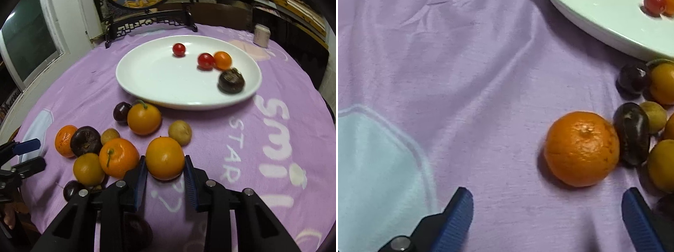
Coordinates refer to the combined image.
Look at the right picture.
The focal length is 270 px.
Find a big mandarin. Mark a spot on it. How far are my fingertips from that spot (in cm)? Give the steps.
Where the fingertips would meet: at (545, 191), depth ≈ 13.1 cm
Big mandarin: at (582, 148), depth ≈ 14.4 cm
Ahead = object depth - fingertip depth = 14.4 - 13.1 = 1.3 cm
Right of the fingertips ≈ 1.9 cm
Down from the fingertips ≈ -2.0 cm
Straight-line distance = √(ahead² + right² + down²) = √(1.3² + 1.9² + (-2.0)²) = 3.0 cm
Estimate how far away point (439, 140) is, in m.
0.155
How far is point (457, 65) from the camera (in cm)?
20.1
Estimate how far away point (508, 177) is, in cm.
15.5
